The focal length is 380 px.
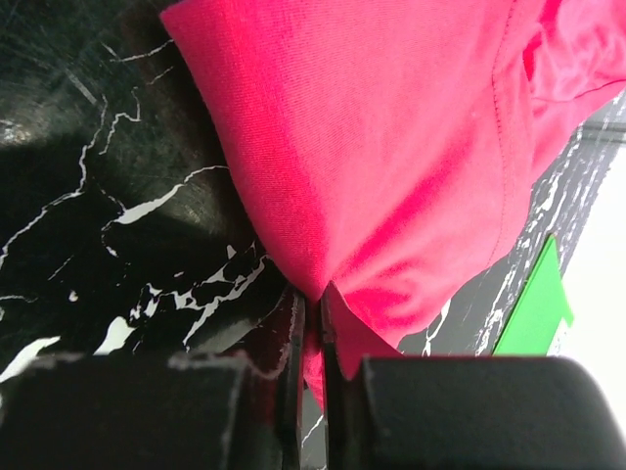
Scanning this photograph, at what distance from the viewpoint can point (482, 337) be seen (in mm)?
365

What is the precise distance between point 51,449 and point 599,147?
0.64m

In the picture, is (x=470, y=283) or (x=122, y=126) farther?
(x=470, y=283)

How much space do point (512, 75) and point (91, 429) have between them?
234 millimetres

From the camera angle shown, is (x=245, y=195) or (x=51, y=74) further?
(x=245, y=195)

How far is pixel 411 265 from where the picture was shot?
0.606 ft

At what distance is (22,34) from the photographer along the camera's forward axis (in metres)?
0.07

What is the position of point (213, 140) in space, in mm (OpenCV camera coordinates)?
(-30, -29, 111)

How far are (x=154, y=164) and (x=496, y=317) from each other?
370 millimetres

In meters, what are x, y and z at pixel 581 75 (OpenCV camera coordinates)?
(0.188, -0.116, 0.269)

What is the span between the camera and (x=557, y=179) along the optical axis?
397mm

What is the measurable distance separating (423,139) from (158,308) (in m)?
0.12

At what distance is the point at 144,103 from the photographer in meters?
0.09

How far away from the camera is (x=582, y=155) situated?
1.478 ft

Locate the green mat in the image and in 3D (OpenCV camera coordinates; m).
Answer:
[533,313], at (0.265, 0.091, 0.465)

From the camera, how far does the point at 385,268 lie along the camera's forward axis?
0.565 ft

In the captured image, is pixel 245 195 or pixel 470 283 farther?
pixel 470 283

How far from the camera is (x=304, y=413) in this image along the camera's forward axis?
0.18 meters
